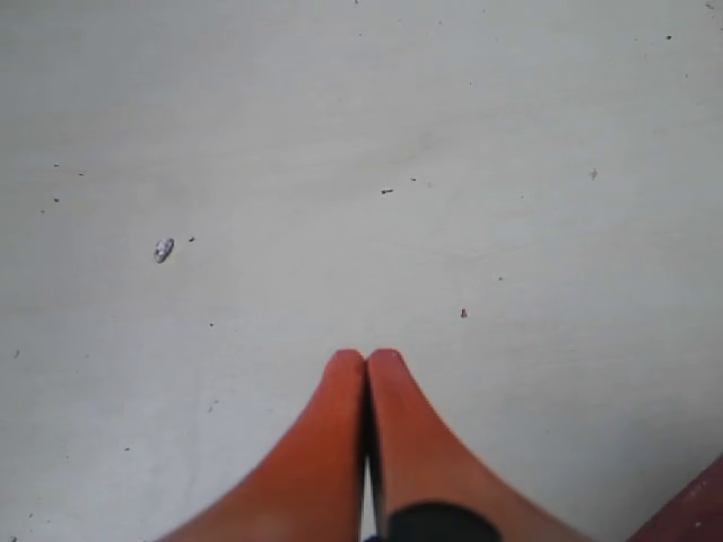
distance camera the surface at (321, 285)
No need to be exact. ~305 mm
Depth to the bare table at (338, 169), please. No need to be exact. ~341 mm
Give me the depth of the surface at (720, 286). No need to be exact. ~288 mm
